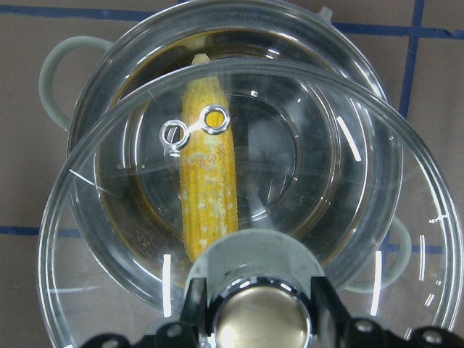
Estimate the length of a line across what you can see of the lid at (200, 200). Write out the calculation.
Physical span ≈ 22.7 cm
Edges: (47, 205), (448, 192)
Span in the image = √((448 - 47)² + (205 - 192)²) = 401 px
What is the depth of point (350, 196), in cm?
26.5
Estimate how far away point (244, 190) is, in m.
0.29
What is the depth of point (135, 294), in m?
0.25
